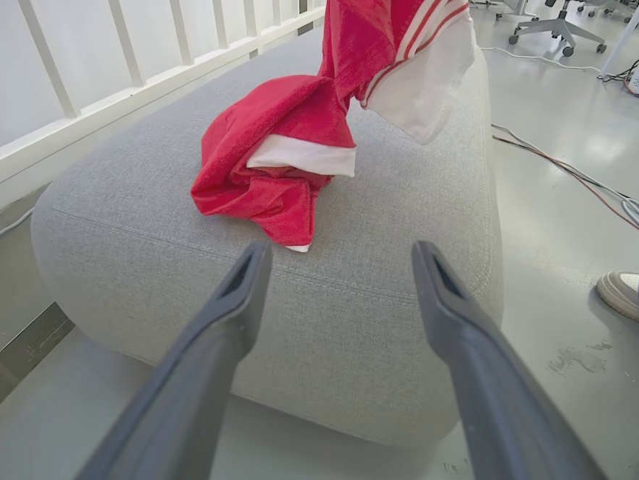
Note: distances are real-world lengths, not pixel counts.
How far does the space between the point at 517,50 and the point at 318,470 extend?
270.8 centimetres

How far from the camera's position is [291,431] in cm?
51.6

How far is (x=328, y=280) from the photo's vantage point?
1.025 feet

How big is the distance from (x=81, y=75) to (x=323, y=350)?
86.7cm

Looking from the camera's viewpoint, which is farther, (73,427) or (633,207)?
(633,207)

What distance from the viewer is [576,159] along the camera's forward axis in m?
1.15

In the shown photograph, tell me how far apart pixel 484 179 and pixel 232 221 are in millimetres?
307

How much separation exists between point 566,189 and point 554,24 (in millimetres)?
2062

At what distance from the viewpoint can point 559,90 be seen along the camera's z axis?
66.64 inches

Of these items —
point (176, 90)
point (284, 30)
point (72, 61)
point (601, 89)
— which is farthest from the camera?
point (601, 89)

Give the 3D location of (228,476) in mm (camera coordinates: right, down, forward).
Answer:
(-122, 317, 470)

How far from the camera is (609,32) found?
8.601ft

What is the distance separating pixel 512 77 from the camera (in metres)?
1.81

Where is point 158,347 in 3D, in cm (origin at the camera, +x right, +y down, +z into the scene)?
(-19.0, 12.7, 41.8)

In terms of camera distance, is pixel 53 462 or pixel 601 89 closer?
pixel 53 462

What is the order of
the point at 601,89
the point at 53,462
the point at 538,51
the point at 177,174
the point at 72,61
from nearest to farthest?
1. the point at 177,174
2. the point at 53,462
3. the point at 72,61
4. the point at 601,89
5. the point at 538,51

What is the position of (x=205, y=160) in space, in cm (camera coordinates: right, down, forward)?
(-11.5, -8.1, 35.3)

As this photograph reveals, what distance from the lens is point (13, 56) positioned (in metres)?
0.76

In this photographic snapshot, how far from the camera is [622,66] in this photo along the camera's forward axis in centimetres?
193.6

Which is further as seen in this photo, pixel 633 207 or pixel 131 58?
pixel 633 207

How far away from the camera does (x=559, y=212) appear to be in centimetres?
92.6

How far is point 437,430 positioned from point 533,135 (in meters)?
1.27

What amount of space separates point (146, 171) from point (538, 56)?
103.46 inches
